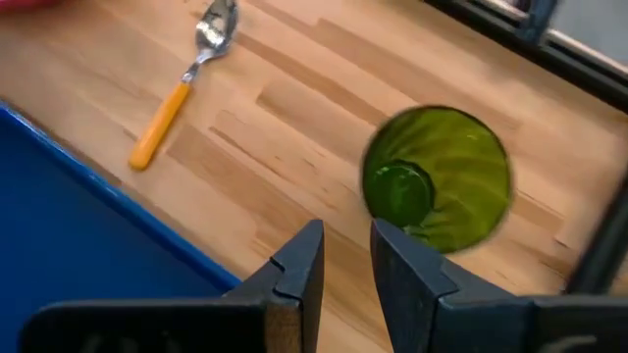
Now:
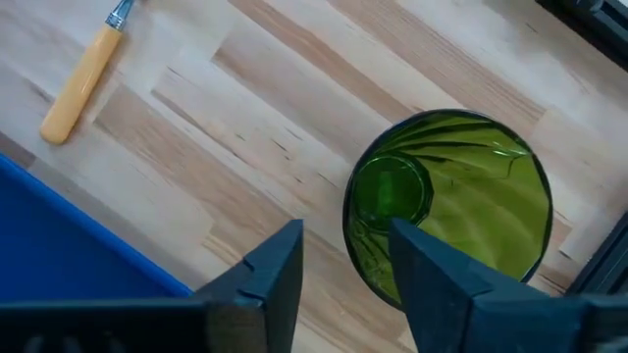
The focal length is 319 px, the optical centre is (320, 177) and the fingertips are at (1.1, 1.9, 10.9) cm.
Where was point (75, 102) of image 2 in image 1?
[153, 138]
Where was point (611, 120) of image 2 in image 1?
[579, 128]
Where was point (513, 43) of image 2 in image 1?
[488, 75]
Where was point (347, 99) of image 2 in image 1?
[361, 125]
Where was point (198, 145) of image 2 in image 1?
[245, 166]
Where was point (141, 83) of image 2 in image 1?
[202, 122]
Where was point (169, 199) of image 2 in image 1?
[222, 210]
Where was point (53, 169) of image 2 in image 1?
[135, 189]
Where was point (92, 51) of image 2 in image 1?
[168, 102]
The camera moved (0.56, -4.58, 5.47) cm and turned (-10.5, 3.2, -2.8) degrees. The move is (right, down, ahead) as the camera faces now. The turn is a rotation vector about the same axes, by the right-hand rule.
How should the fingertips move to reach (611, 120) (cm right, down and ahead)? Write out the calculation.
In image 1: (579, 128)
Lens distortion: small
Corrected for the turn = (579, 128) rotated by (10.5, -3.2, 2.8) degrees = (564, 82)
Disparity in x = 564 − 611 = -47 px
Pixels from centre = 564 − 320 = 244 px
Depth = (focal length × move right − pixels from centre × move ahead) ÷ disparity = (319 × 0.56 − 244 × 5.47) ÷ (-47) = (178.64 − 1334.68) ÷ (-47) = -1156.04 ÷ (-47) = 24.6 cm
Right of the camera ≈ 22.8 cm
Down from the camera ≈ -4.5 cm
Offset = (right, down, depth) − fingertips = (22.8, -4.5, 24.6) − (1.1, 1.9, 10.9) = (21.7, -6.4, 13.7) cm
Between the fingers? no
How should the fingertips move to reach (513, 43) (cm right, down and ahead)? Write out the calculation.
In image 1: (488, 75)
Lens distortion: small
Corrected for the turn = (488, 75) rotated by (10.5, -3.2, 2.8) degrees = (484, 19)
Disparity in x = 484 − 513 = -29 px
Pixels from centre = 484 − 320 = 164 px
Depth = (focal length × move right − pixels from centre × move ahead) ÷ disparity = (319 × 0.56 − 164 × 5.47) ÷ (-29) = (178.64 − 897.08) ÷ (-29) = -718.44 ÷ (-29) = 24.8 cm
Right of the camera ≈ 15.2 cm
Down from the camera ≈ -10.6 cm
Offset = (right, down, depth) − fingertips = (15.2, -10.6, 24.8) − (1.1, 1.9, 10.9) = (14.1, -12.5, 13.9) cm
Between the fingers? no
